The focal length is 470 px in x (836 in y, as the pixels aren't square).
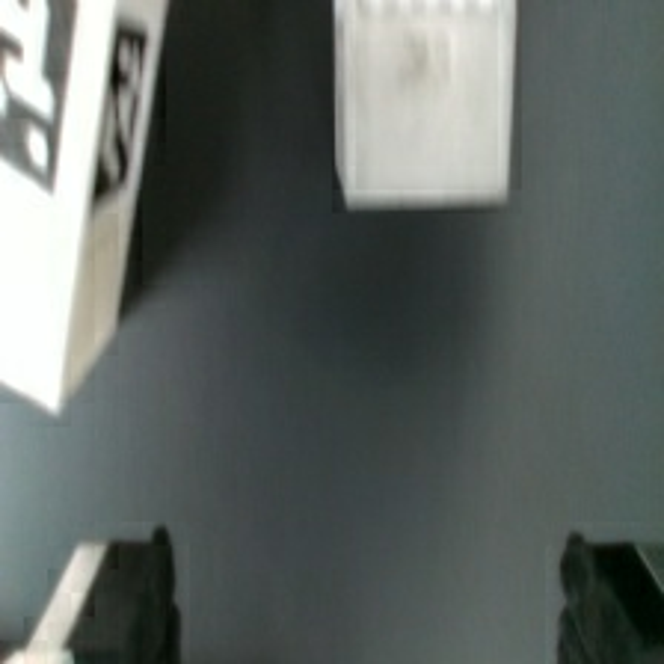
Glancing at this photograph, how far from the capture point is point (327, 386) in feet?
0.409

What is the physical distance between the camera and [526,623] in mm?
142

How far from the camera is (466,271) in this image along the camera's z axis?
0.122 meters

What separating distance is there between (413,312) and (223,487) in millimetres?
57

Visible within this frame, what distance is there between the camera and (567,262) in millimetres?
124

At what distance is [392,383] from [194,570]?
0.062 m

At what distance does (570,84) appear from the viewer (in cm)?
11.6

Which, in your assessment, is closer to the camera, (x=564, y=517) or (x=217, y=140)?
(x=217, y=140)

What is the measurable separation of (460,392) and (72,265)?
0.308 ft

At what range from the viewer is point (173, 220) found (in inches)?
4.51

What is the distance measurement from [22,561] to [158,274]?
0.060 m

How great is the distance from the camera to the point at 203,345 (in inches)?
4.73

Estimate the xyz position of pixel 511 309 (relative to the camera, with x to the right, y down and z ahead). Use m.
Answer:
(0.047, -0.003, 0.125)

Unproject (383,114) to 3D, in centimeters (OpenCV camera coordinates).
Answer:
(0.8, -2.1, 8.4)

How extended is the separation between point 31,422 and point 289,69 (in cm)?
8.3

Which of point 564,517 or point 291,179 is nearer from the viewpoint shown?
point 291,179

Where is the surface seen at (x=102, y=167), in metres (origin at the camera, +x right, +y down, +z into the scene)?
(-0.044, -0.017, 0.089)

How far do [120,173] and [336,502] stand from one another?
0.072 m

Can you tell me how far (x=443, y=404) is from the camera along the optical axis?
0.128 meters

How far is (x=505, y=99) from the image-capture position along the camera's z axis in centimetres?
8.5
